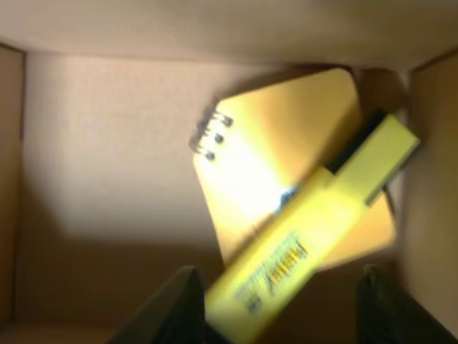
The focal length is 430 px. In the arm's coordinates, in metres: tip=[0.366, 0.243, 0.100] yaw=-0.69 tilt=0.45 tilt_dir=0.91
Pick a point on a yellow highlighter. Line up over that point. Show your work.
Yellow highlighter: at (308, 235)
Going straight down, the gripper lands at: (280, 235)
Offset right in the picture: about 0.011 m
Offset up in the picture: about 0.000 m
Picture right, in the arm's axes = (cos(yaw), sin(yaw)) = (cos(-0.69), sin(-0.69)) = (0.771, -0.637)
Picture up, in the arm's axes = (-sin(yaw), cos(yaw)) = (0.637, 0.771)
Move = offset right * picture right + offset up * picture up = 0.011 * (0.771, -0.637) + 0.000 * (0.637, 0.771) = (0.008, -0.007) m
Goal = tip + move = (0.366, 0.243) + (0.008, -0.007) = (0.374, 0.236) m
Length of the move = sqrt(0.008^2 + (-0.007)^2) = 0.011 m
Lined up to begin with (within 0.02 m)? 0.011 < 0.02, so yes
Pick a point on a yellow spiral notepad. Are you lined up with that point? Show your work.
Yellow spiral notepad: at (270, 144)
Going straight down, the gripper lands at: (280, 235)
Offset right in the picture: about -0.004 m
Offset up in the picture: about 0.035 m
Picture right, in the arm's axes = (cos(yaw), sin(yaw)) = (cos(-0.69), sin(-0.69)) = (0.771, -0.637)
Picture up, in the arm's axes = (-sin(yaw), cos(yaw)) = (0.637, 0.771)
Move = offset right * picture right + offset up * picture up = -0.004 * (0.771, -0.637) + 0.035 * (0.637, 0.771) = (0.019, 0.030) m
Goal = tip + move = (0.366, 0.243) + (0.019, 0.030) = (0.385, 0.273) m
Length of the move = sqrt(0.019^2 + 0.030^2) = 0.036 m
Lined up (within 0.02 m)? 0.036 >= 0.02, so no
